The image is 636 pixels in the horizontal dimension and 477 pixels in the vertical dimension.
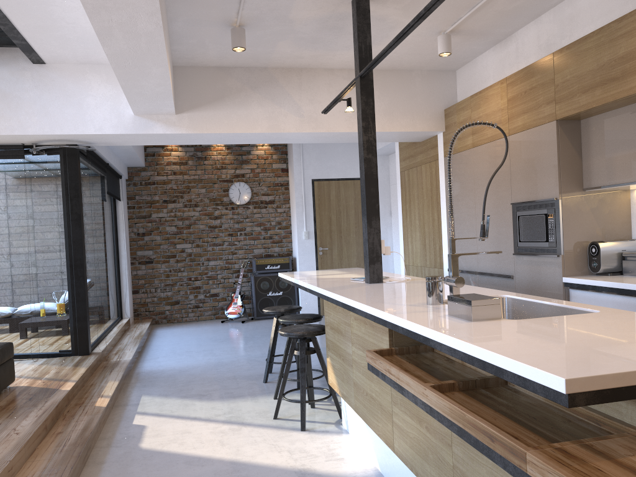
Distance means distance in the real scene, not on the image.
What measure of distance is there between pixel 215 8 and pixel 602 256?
320cm

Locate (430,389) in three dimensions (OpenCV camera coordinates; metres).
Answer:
(0.36, 0.45, 1.74)

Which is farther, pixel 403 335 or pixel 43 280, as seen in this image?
pixel 43 280

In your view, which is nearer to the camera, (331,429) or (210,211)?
(331,429)

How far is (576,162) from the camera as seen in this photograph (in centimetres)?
396

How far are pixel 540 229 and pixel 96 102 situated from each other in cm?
389

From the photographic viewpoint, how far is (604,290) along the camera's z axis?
3560 millimetres

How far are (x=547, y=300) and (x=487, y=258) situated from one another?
2.48 m

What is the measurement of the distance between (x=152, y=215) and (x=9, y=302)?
3.22m

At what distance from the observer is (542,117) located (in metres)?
4.07

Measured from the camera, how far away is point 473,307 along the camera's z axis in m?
2.04

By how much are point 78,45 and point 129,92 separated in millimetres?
656

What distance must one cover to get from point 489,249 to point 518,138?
3.42 ft

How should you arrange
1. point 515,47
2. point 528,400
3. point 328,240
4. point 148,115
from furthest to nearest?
point 328,240
point 148,115
point 515,47
point 528,400

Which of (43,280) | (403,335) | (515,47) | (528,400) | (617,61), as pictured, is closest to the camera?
(528,400)

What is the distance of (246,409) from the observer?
13.3ft

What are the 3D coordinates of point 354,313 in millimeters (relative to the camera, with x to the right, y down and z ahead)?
(195, 350, 2905)

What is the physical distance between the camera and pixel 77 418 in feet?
12.2

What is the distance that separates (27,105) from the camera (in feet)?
15.6

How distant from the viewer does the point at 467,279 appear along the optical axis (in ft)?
17.5

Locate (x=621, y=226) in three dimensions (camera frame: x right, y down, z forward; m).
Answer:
(2.23, -0.15, 4.05)

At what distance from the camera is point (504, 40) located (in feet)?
15.7
